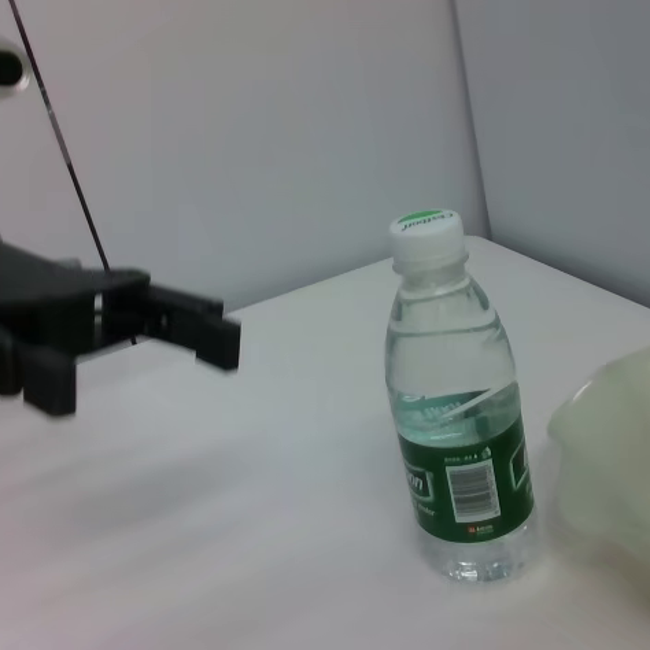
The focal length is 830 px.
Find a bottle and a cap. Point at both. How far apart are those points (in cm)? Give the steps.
Bottle: pixel (450, 368), depth: about 36.2 cm
Cap: pixel (425, 237), depth: about 34.3 cm
Difference in the image plane: about 5.6 cm
Depth difference = 36.2 - 34.3 = 1.9 cm
Distance = sqrt(difference in the image plane^2 + depth difference^2) = sqrt(5.6^2 + 1.9^2) = 5.9 cm
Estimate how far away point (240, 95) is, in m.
0.75
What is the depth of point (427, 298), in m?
0.36
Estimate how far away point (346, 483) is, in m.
0.50
